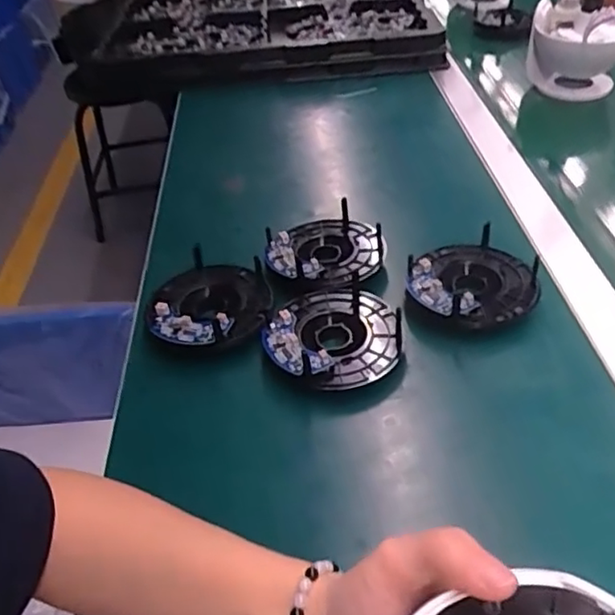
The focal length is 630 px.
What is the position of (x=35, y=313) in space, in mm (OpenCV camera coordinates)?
(-337, 8, 775)

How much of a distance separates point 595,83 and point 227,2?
613 mm

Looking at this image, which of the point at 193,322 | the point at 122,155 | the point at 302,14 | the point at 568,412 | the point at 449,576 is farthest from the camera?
the point at 122,155

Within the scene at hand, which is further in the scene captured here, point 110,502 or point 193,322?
point 193,322

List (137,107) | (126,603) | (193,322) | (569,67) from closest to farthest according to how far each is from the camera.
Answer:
1. (126,603)
2. (193,322)
3. (569,67)
4. (137,107)

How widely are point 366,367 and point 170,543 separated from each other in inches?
7.47

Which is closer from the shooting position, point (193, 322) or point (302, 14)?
point (193, 322)

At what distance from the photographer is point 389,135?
2.265ft

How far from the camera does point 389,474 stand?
39.2cm

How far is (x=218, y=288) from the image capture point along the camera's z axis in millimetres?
518

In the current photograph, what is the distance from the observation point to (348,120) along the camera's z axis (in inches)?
30.22

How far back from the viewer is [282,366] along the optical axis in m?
0.438

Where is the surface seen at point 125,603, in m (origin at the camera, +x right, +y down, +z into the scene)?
(-0.088, 0.143, 0.302)

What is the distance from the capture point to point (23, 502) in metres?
0.308

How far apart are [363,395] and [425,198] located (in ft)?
0.923

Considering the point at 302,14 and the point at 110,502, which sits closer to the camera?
the point at 110,502

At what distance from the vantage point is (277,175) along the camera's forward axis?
0.688 meters

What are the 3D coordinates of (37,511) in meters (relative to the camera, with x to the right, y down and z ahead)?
(-0.134, 0.101, 0.309)

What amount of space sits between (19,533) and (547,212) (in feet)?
3.874

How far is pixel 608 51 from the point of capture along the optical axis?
73.0 centimetres

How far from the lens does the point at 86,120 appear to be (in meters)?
1.699

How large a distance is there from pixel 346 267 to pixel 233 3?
760mm

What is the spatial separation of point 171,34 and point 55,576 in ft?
2.876
